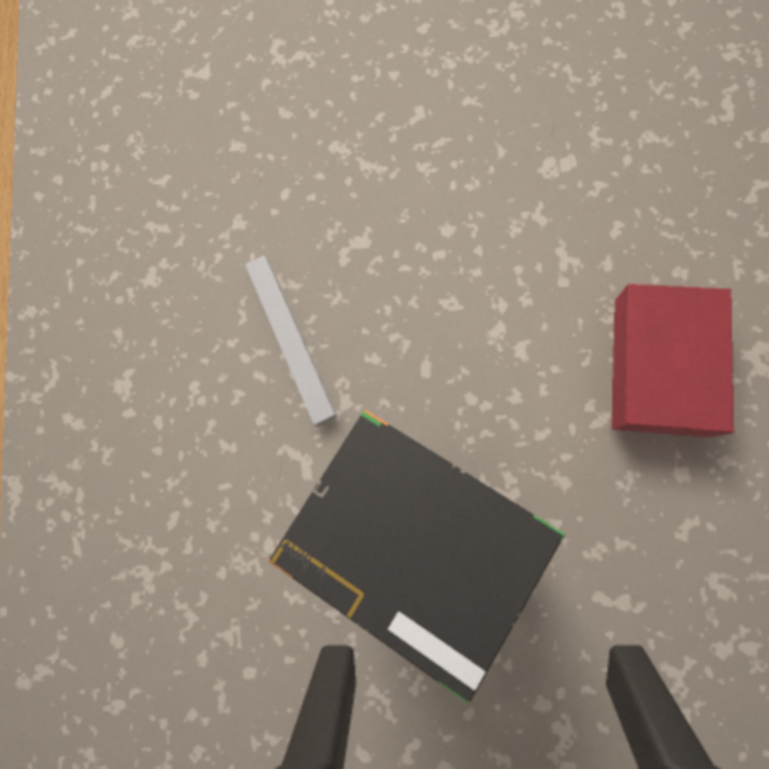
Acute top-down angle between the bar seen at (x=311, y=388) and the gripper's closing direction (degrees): 65
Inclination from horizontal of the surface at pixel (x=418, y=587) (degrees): 0
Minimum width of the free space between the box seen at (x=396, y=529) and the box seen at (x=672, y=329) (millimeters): 79
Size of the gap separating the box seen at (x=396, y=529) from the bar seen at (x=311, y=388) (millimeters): 52
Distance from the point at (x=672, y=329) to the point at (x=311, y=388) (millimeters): 226
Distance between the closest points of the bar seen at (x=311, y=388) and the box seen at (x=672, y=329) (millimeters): 177
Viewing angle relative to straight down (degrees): 14
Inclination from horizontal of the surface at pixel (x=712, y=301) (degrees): 0
